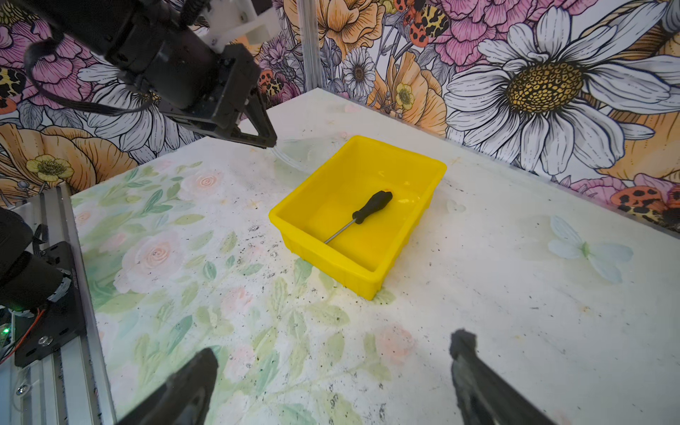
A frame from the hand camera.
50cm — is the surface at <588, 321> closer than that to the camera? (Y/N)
Y
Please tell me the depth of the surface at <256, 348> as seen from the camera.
29.7cm
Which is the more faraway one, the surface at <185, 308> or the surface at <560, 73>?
the surface at <560, 73>
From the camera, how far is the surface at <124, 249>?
40.9cm
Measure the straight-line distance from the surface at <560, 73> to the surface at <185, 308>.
68.3cm
